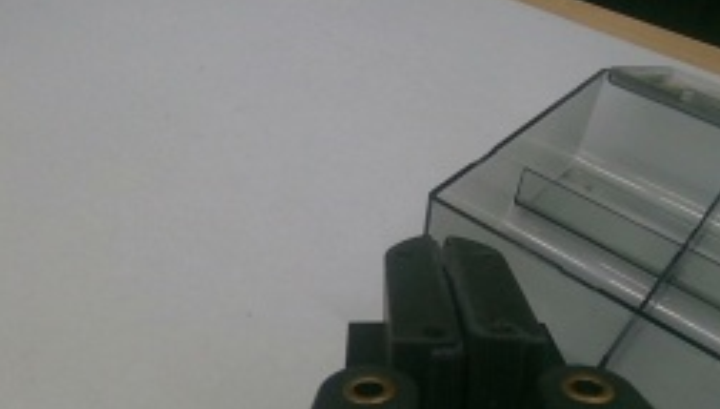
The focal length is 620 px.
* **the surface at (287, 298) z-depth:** 20.1 cm.
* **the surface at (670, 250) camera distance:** 20.0 cm.
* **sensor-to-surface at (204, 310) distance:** 19.4 cm.
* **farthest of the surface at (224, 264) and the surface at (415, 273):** The surface at (224, 264).
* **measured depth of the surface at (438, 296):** 8.7 cm.
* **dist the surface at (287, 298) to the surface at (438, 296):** 12.1 cm.
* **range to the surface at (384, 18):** 38.7 cm.
